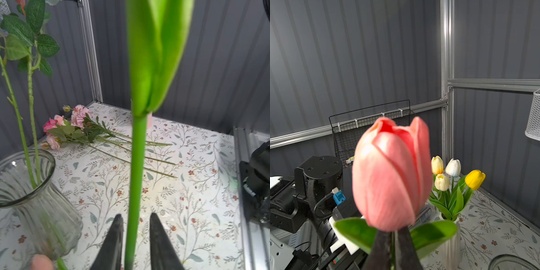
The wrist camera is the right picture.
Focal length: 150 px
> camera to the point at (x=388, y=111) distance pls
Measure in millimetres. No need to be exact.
The distance from the camera to the point at (x=388, y=111) is 700 millimetres.
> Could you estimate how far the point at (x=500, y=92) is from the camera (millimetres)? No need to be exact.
From the viewpoint of this photo, the point at (x=500, y=92) is 562 millimetres away.
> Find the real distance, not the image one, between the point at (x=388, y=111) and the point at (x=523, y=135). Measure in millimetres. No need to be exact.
The point at (x=523, y=135) lies at a distance from the point at (x=388, y=111) of about 511 millimetres.
